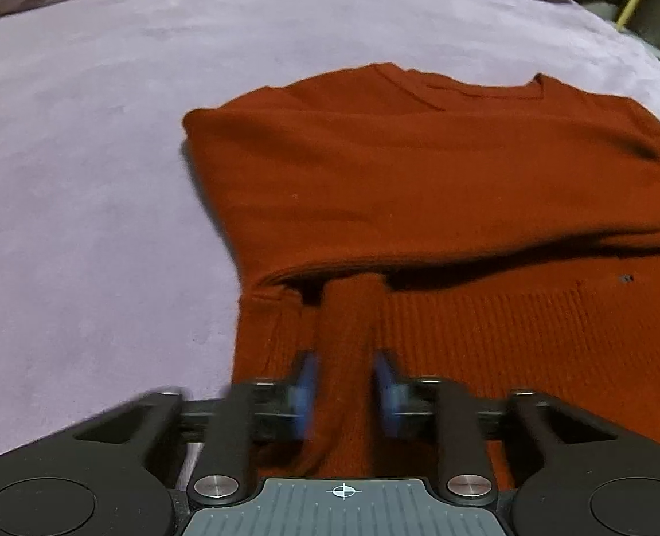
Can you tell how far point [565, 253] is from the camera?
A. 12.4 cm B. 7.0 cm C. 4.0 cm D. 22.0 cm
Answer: D.
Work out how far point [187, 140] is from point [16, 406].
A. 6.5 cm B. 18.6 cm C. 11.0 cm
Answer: B.
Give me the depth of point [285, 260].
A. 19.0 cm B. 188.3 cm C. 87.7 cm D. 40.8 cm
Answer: A.
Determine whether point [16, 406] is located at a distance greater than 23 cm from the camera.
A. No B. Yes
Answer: A.
